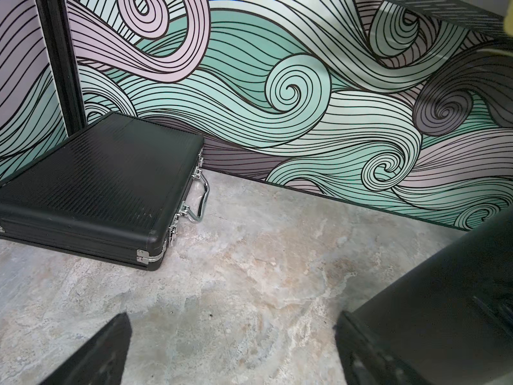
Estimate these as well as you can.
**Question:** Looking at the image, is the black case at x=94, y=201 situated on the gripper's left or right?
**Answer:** left

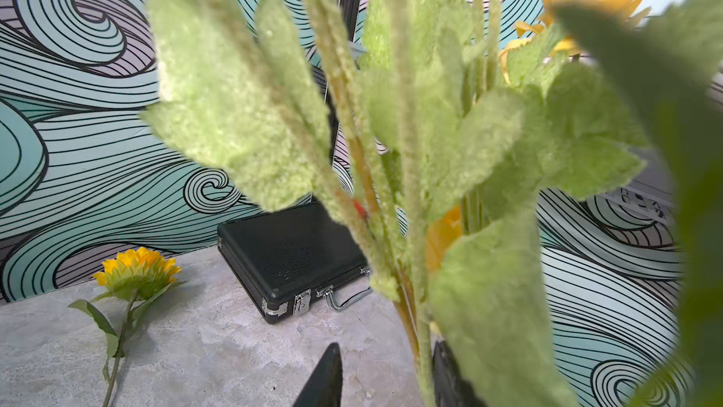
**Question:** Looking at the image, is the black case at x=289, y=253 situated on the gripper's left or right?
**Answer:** left

